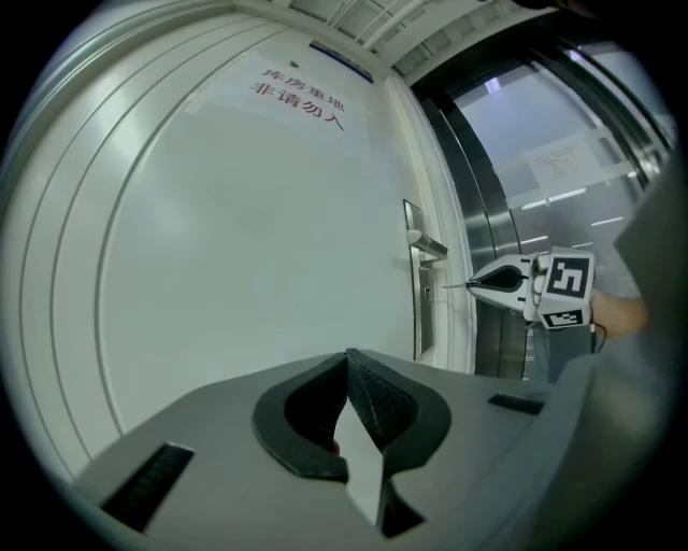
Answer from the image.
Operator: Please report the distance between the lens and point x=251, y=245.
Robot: 14.7 cm
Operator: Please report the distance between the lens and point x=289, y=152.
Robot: 18.3 cm
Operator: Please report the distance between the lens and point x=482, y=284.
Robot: 22.6 cm
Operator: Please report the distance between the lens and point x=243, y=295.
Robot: 13.8 cm
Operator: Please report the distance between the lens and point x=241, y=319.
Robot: 13.3 cm
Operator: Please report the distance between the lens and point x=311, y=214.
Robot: 19.2 cm
